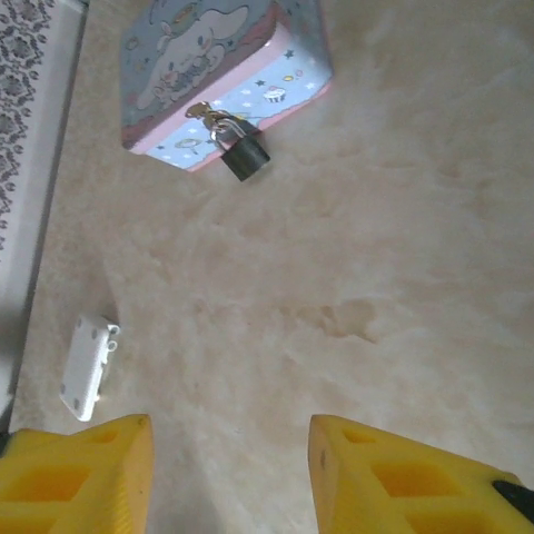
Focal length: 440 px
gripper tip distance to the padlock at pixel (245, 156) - 28.7 cm.
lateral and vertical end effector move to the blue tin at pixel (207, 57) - Left 1.4 cm / up 7.5 cm.
